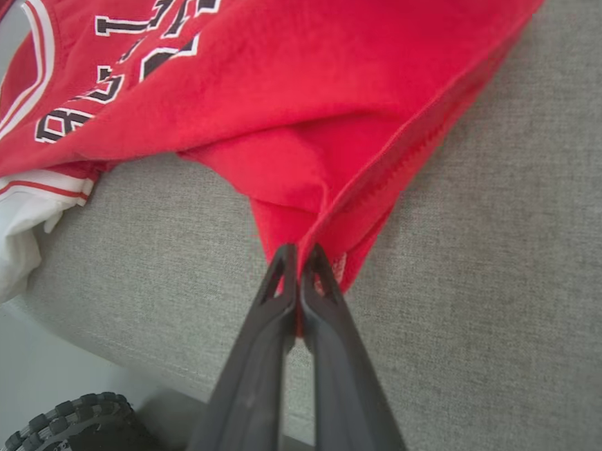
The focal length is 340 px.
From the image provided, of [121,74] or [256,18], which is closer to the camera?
[256,18]

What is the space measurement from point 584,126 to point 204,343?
0.181m

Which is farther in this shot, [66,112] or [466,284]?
[66,112]

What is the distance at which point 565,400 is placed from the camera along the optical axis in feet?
0.328

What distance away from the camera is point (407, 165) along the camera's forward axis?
0.426ft

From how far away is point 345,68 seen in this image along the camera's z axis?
13.7cm

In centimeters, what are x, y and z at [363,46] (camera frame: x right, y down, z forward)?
(2.5, -7.0, 13.6)

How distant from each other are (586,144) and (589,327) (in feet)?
0.203

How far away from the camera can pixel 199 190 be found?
0.188 m

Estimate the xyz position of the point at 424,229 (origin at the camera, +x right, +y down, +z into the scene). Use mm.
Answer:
(48, 2, 130)

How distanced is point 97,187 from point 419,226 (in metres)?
0.208

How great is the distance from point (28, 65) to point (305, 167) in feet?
0.879

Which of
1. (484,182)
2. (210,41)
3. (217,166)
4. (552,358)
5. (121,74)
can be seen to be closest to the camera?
(552,358)

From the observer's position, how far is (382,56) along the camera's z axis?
0.135 m

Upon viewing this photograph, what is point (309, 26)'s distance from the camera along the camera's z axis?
0.453 ft

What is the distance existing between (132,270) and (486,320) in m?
0.183

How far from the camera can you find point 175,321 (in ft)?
0.582

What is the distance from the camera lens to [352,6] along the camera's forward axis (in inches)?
5.30

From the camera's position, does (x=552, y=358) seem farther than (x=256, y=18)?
No

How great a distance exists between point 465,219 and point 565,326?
0.156 ft

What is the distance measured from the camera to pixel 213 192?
0.183m

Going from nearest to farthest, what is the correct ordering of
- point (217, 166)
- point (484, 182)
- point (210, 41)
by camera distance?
point (484, 182)
point (210, 41)
point (217, 166)

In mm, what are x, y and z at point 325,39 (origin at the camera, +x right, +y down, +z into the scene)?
(10, -73, 138)
